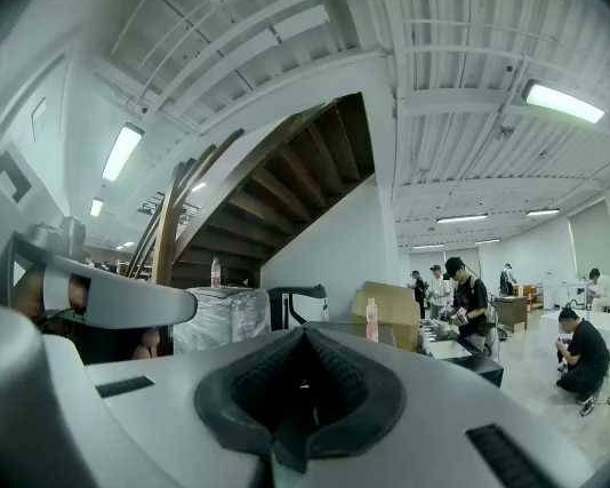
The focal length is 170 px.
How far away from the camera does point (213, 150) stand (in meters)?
1.407

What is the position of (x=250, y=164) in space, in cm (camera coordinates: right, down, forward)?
(-40.6, -59.8, 119.2)

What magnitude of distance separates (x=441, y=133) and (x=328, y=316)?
8.255ft

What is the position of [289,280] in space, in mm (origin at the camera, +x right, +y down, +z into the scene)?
(-208, 496, 2300)

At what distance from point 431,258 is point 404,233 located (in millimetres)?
1322

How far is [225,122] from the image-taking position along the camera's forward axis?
1162mm

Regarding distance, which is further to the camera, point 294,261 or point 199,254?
point 294,261

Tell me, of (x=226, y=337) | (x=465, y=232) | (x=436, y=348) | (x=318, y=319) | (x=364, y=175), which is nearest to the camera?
(x=226, y=337)

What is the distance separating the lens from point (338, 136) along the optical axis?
1.408 meters

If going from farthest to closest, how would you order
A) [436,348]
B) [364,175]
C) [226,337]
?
[364,175], [436,348], [226,337]

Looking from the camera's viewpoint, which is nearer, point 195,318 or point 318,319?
point 195,318

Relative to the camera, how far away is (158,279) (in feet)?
4.223

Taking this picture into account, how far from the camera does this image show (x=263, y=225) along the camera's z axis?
1.978 m

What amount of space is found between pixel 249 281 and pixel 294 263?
809mm

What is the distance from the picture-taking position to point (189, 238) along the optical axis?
1380mm

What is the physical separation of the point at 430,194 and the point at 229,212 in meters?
2.975

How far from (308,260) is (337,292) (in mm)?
552

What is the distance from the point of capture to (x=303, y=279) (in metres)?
2.238

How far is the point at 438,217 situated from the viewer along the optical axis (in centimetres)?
338.1

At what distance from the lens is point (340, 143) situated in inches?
58.74

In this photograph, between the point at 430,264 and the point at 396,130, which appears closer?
the point at 396,130

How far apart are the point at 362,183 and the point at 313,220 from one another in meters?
0.833

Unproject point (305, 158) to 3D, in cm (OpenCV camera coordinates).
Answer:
(0.5, -79.3, 149.8)
